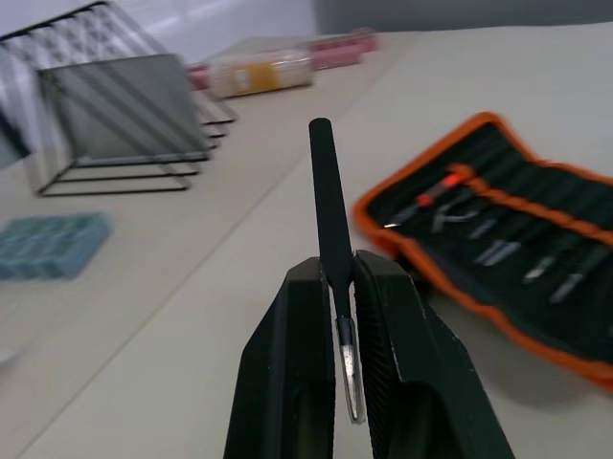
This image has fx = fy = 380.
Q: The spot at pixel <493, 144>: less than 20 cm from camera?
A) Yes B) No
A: B) No
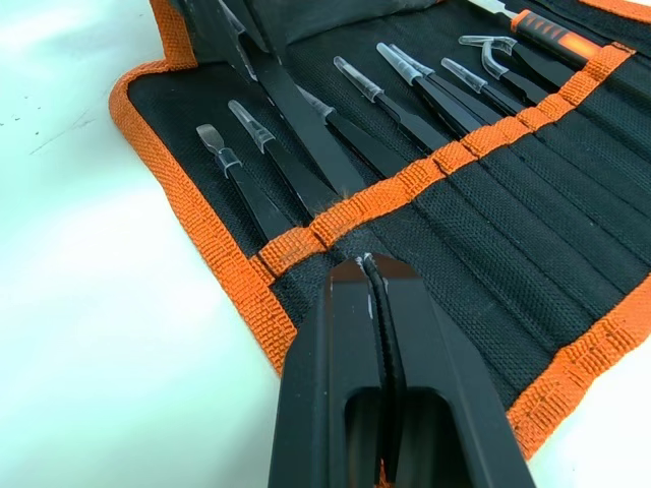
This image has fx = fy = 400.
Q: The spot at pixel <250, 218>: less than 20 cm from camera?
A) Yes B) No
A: A) Yes
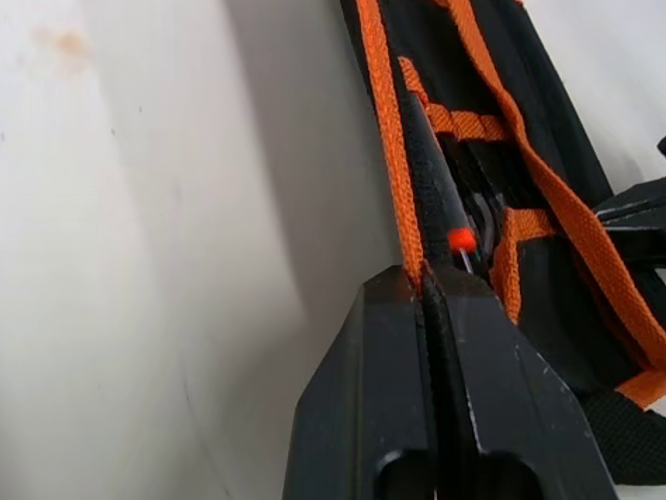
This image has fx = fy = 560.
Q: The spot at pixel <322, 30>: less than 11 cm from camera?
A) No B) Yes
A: A) No
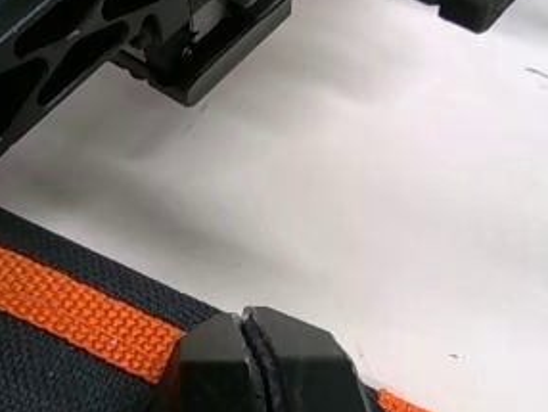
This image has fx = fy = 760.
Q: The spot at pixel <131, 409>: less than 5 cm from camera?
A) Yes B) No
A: B) No
